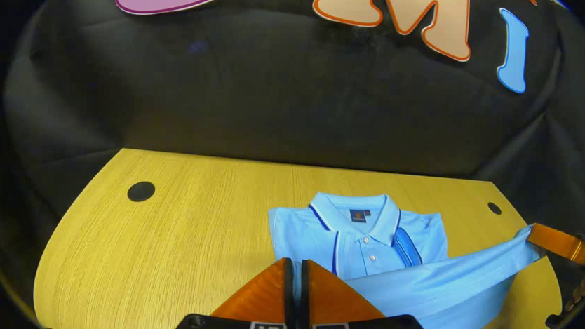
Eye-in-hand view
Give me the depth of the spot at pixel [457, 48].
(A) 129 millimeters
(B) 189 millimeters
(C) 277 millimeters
C
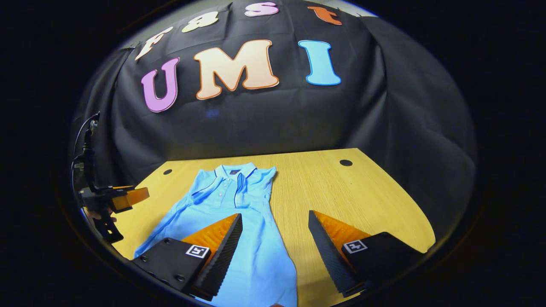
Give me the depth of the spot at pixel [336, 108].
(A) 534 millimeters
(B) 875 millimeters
A
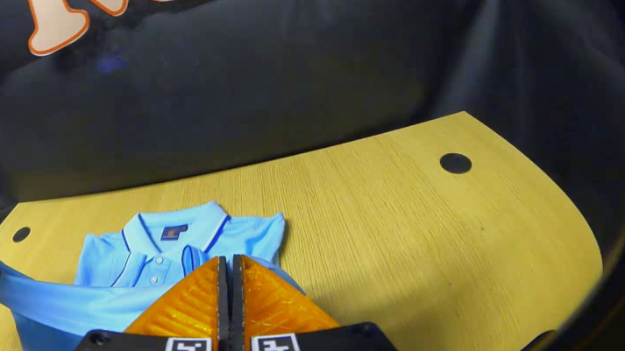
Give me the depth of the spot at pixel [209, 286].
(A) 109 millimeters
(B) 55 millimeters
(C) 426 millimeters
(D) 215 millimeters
A
